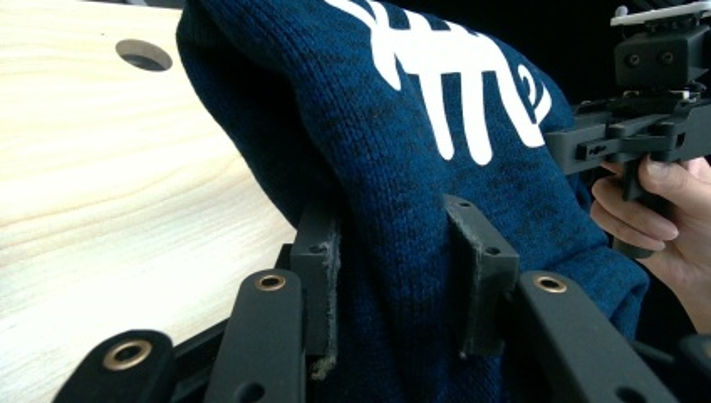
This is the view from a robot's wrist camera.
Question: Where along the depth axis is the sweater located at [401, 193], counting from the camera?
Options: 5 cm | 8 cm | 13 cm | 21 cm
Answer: 8 cm

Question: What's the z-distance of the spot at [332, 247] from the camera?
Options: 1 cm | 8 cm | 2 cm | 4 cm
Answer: 8 cm

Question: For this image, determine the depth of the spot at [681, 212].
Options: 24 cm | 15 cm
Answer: 24 cm

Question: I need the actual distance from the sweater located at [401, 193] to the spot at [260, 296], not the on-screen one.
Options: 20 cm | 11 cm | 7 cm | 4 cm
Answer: 4 cm

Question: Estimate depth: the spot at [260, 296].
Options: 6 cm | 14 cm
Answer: 6 cm

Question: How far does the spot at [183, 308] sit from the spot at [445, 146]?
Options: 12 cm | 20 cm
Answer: 20 cm

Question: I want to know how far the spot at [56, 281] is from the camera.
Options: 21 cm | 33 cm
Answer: 21 cm

